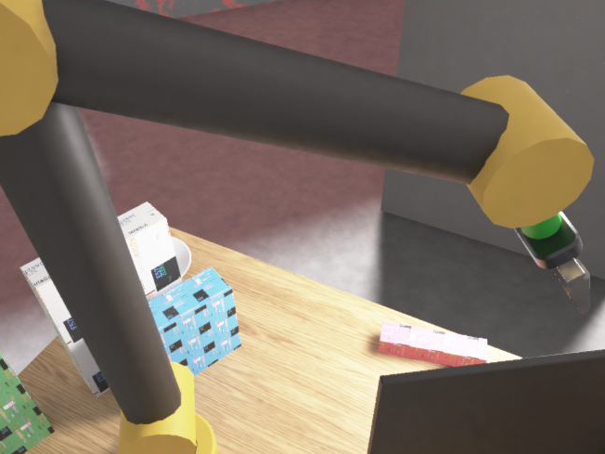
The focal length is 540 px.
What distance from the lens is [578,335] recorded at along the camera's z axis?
1.710 m

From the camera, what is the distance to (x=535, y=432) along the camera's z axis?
0.495 meters

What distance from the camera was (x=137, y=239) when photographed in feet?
2.551

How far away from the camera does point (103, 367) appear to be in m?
0.578

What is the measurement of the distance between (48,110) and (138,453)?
475 mm

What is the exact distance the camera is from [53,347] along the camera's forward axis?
96.4 centimetres

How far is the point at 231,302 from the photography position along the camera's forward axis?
0.872 m

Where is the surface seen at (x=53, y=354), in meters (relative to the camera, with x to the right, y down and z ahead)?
(-0.447, 0.228, 0.954)

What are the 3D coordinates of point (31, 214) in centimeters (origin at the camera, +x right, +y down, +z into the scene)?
(-21.4, -0.9, 42.2)

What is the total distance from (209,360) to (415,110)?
64.1 cm

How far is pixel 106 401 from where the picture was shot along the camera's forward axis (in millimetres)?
885

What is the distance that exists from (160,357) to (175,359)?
0.846ft

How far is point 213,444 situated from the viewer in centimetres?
79.5

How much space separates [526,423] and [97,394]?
68.6 centimetres

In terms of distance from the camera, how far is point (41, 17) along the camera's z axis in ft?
1.087

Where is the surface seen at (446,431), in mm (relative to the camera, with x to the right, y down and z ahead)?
(127, 180, 470)

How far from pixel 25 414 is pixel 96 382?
11.4 centimetres
